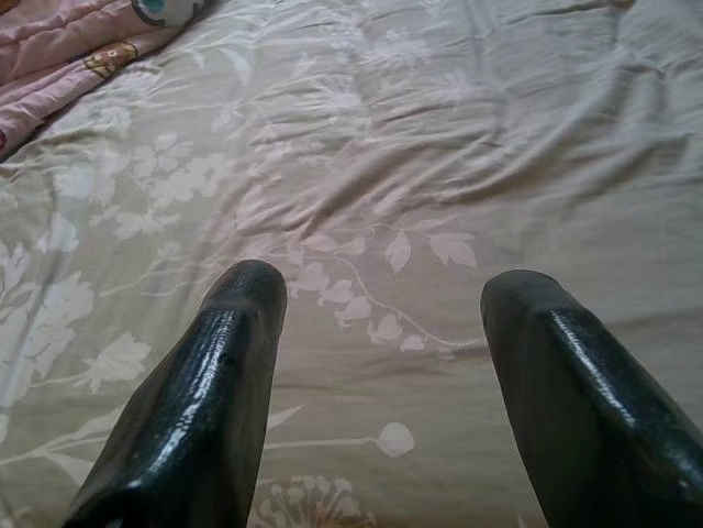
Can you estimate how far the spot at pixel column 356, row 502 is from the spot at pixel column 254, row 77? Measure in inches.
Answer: Close to 19.5 inches.
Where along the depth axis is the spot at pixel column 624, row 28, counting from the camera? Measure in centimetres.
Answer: The depth is 45.9 centimetres.
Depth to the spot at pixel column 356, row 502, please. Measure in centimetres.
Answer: Maybe 26.3 centimetres.
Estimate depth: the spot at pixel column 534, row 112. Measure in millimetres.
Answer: Approximately 412 millimetres.
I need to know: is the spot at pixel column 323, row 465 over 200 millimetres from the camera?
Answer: yep
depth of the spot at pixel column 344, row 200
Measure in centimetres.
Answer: It's roughly 39.7 centimetres from the lens.
